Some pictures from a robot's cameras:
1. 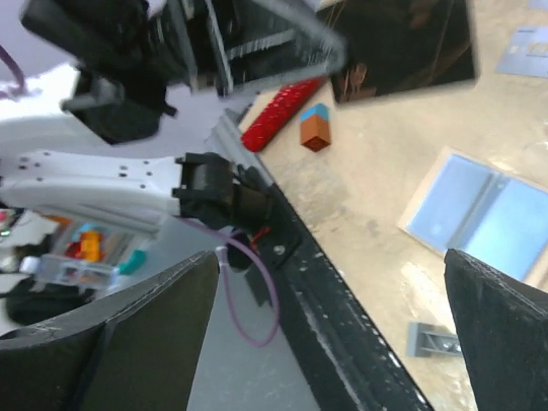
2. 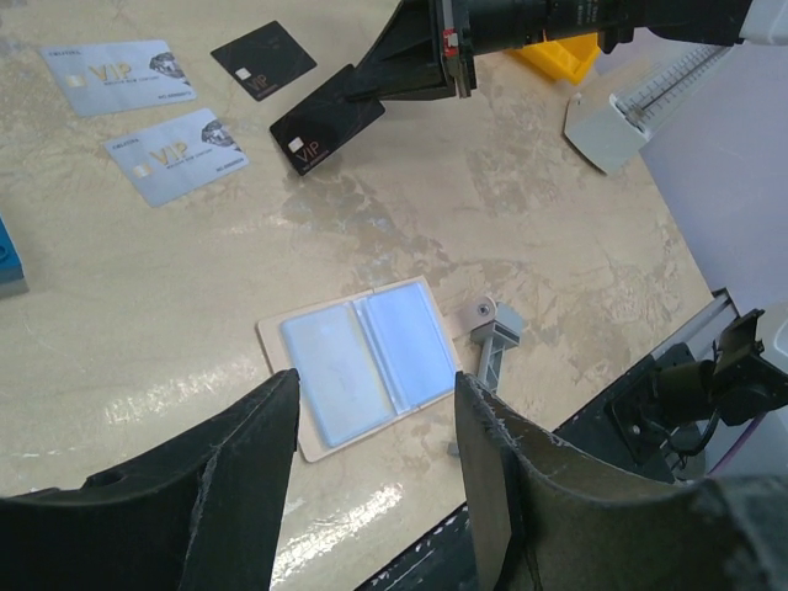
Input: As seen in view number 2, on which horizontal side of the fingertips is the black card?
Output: left
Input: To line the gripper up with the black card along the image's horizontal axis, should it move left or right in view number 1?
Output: right
